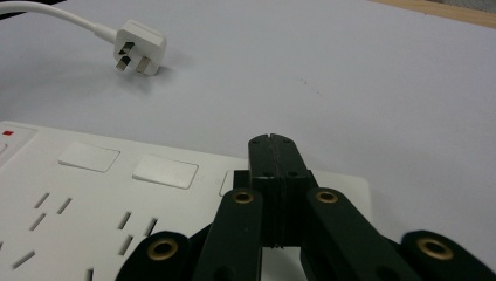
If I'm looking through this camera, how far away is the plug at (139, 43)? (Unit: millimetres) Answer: 198 mm
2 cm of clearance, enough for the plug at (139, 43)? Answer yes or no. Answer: No
